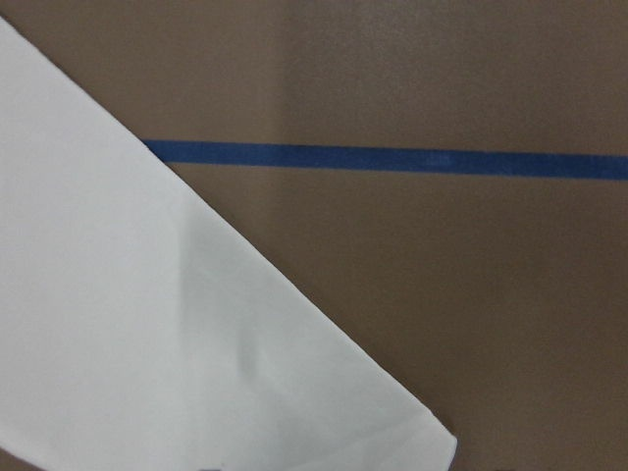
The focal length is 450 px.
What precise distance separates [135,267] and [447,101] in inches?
6.22

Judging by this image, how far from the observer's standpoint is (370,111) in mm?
198

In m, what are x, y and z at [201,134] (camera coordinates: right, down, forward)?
(-0.052, -0.045, 0.206)

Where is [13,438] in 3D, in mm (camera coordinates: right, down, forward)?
(-145, 98, 217)

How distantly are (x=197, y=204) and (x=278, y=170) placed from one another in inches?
1.57

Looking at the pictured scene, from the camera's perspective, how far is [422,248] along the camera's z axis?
196mm

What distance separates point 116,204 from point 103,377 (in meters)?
0.081

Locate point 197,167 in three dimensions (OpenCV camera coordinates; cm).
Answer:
(-5.4, -3.0, 20.7)

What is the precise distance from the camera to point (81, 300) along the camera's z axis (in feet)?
0.698

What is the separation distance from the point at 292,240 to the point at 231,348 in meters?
0.056

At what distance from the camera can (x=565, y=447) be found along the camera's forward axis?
19.0 cm

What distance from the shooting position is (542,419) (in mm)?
191

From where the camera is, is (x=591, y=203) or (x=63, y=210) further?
(x=63, y=210)

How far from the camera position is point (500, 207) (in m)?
0.192

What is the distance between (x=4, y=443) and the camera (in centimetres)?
21.7

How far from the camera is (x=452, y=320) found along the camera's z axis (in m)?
0.195

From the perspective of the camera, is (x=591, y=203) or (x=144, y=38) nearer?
(x=591, y=203)

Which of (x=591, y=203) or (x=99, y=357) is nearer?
(x=591, y=203)

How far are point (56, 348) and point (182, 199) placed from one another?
3.69 inches

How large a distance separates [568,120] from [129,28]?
0.199 m

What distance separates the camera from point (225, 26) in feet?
0.672
